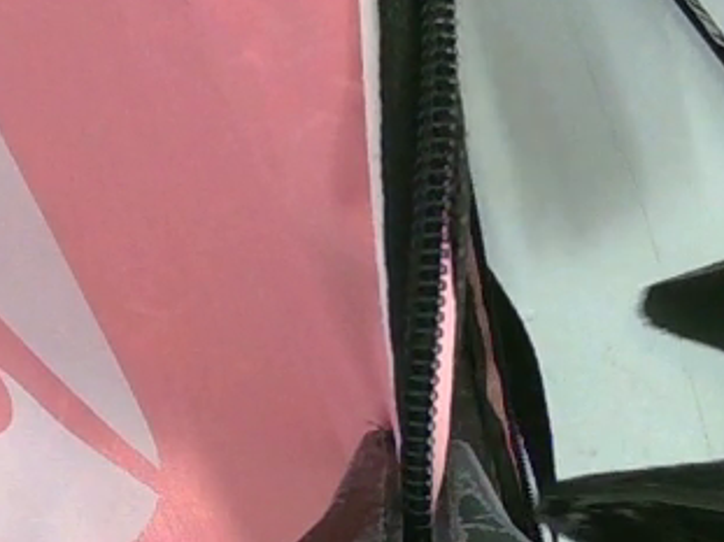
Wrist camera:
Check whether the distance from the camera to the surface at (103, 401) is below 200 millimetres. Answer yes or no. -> No
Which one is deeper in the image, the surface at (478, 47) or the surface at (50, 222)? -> surface at (478, 47)
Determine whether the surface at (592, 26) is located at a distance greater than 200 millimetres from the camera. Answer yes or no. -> Yes
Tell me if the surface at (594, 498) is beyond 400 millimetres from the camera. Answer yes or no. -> No
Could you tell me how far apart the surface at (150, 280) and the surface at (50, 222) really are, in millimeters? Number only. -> 27
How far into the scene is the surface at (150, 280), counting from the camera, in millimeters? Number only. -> 235
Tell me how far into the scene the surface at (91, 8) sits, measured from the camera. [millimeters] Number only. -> 236
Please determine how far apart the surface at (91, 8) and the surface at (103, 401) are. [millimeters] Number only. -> 90
